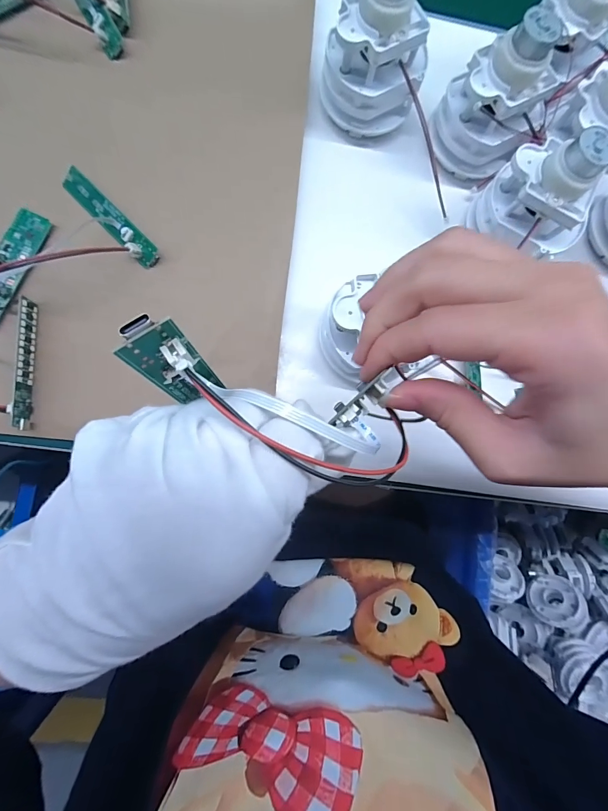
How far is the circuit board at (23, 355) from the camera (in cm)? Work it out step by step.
Edge pixels: (27, 298), (19, 430)
Real size ≈ 8.3 cm
Size in the image = √((27 − 19)² + (430 − 298)²) = 132 px
Focal length ≈ 360 px
Depth = focal length × real size ÷ size in the image = 360 × 8.3 ÷ 132 = 22.6 cm
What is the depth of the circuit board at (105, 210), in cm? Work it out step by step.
Edge pixels: (66, 174), (156, 264)
Real size ≈ 8.8 cm
Size in the image = √((156 − 66)² + (264 − 174)²) = 127 px
Depth = focal length × real size ÷ size in the image = 360 × 8.8 ÷ 127 = 24.9 cm
